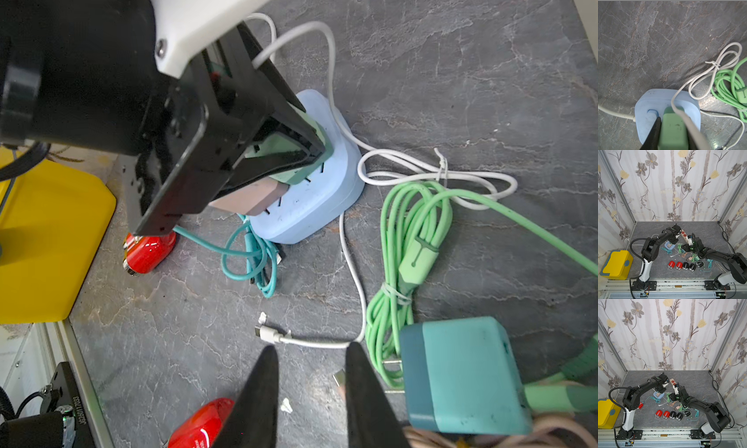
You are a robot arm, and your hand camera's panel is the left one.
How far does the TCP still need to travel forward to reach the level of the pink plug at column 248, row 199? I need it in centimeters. 11.2
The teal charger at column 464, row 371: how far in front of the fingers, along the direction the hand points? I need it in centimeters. 1.8
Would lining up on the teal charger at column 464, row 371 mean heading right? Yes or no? Yes.
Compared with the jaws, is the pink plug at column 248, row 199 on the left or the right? left
